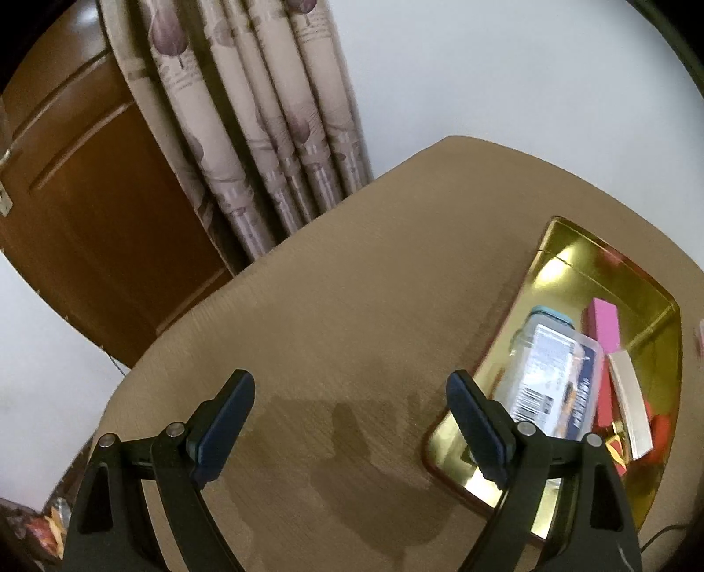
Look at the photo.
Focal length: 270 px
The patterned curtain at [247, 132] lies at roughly 48.7 cm from the camera.
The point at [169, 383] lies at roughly 20.4 cm from the camera.
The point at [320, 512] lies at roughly 12.9 cm from the camera.
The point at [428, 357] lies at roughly 18.4 cm from the camera.
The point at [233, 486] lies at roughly 14.4 cm from the camera.
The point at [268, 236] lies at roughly 68.9 cm from the camera.
